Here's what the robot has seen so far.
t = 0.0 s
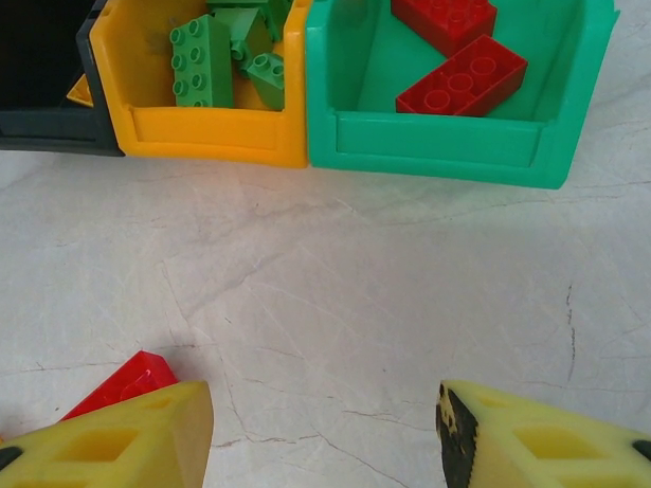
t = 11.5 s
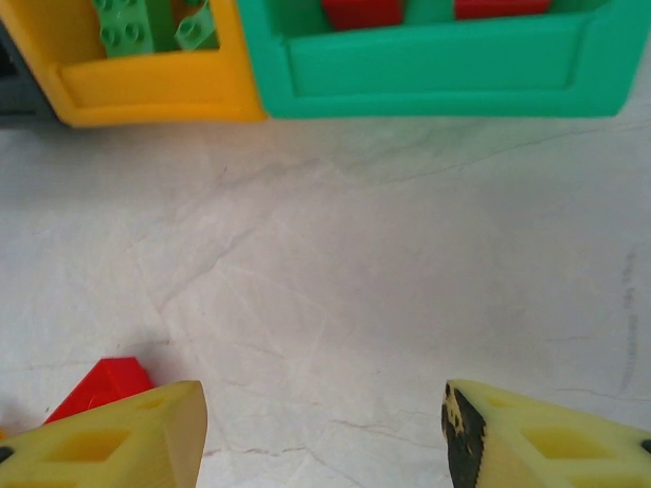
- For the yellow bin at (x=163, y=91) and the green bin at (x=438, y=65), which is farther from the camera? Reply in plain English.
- Comparing the green bin at (x=438, y=65) and the yellow bin at (x=163, y=91), the more distant object is the yellow bin.
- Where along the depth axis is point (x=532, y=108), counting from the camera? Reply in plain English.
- Looking through the camera, point (x=532, y=108) is about 130 millimeters away.
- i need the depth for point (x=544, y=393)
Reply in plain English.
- From where the picture was taken, point (x=544, y=393) is about 138 millimeters away.
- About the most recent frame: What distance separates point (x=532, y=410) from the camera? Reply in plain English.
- The distance between the camera and point (x=532, y=410) comes out to 74 millimeters.
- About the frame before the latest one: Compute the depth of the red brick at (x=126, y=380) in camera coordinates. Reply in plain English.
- The scene depth at the red brick at (x=126, y=380) is 199 millimeters.
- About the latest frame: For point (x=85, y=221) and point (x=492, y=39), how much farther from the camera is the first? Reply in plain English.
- Point (x=85, y=221) is farther from the camera than point (x=492, y=39) by 111 millimeters.
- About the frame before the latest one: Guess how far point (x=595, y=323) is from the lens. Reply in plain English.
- Looking through the camera, point (x=595, y=323) is about 186 millimeters away.
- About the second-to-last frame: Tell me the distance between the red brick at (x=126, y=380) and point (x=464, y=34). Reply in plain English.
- Point (x=464, y=34) lies at a distance from the red brick at (x=126, y=380) of about 262 millimeters.
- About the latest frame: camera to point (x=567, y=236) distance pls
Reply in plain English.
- The distance between the camera and point (x=567, y=236) comes out to 146 millimeters.
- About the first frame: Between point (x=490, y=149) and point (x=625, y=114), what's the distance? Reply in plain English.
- The distance of point (x=490, y=149) from point (x=625, y=114) is about 95 millimeters.
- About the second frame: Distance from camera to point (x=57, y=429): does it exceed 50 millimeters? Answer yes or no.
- Yes.
